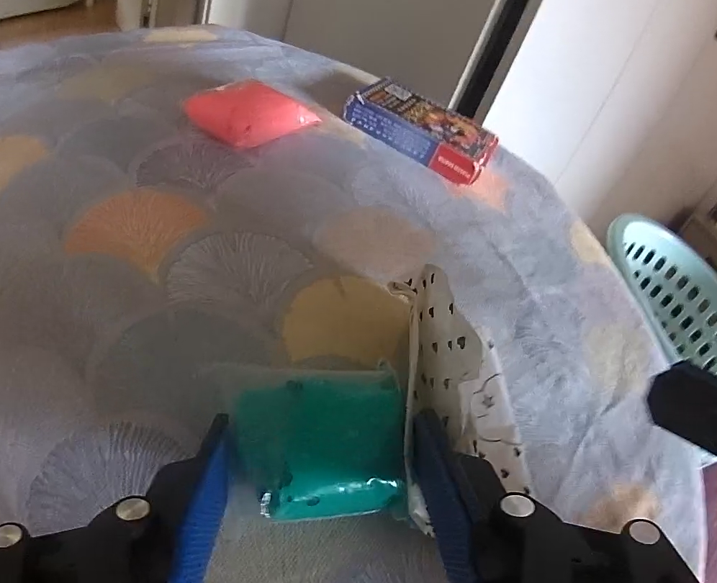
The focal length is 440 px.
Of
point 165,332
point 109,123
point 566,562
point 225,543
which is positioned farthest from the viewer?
point 109,123

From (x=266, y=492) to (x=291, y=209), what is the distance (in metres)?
0.13

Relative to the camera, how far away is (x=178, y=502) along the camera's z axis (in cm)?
7.6

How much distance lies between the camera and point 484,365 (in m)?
0.12

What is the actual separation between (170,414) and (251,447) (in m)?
0.03

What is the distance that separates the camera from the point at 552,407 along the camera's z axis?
0.17 metres

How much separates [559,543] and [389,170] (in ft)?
0.69

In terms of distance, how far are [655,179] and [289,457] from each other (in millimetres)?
1502

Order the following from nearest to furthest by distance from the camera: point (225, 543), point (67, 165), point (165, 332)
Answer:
point (225, 543) → point (165, 332) → point (67, 165)

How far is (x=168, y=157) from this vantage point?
0.641 ft

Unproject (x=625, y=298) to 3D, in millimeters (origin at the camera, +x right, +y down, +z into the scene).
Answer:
(169, 2, 243)

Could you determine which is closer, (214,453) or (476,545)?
(476,545)

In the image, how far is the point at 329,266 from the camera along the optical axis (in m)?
0.18

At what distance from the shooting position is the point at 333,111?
26.9 centimetres

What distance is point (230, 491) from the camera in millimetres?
113

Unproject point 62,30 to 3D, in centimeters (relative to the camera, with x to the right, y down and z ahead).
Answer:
(-181.8, -169.8, 197.4)

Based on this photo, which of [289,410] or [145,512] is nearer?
[145,512]

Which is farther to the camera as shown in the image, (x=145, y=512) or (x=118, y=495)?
(x=118, y=495)

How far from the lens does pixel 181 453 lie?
4.56 inches

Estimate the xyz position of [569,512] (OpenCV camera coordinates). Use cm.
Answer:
(8.3, 8.3, 14.2)

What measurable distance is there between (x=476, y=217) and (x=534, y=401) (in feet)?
0.36

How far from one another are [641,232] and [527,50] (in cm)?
26.4

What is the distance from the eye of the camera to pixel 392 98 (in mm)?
270
